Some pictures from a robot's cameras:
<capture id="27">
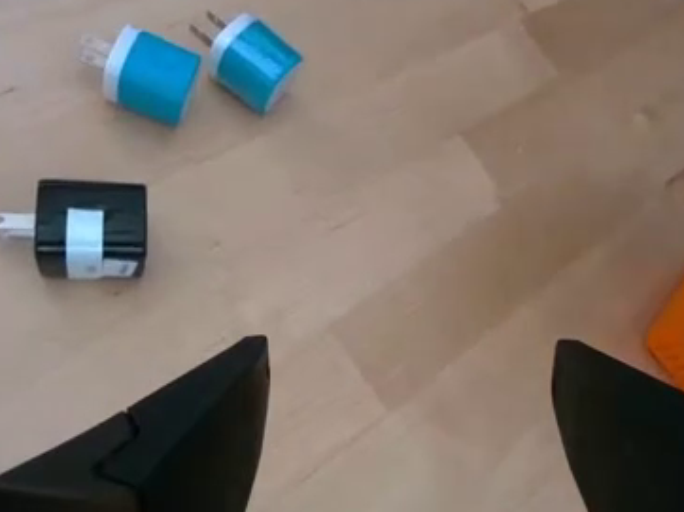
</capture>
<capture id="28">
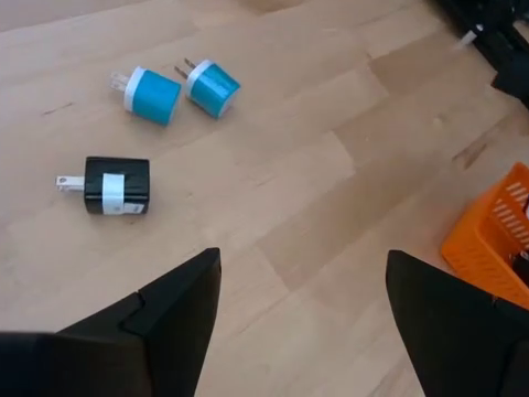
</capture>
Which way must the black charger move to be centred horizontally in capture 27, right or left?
right
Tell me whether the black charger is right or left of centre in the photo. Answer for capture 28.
left
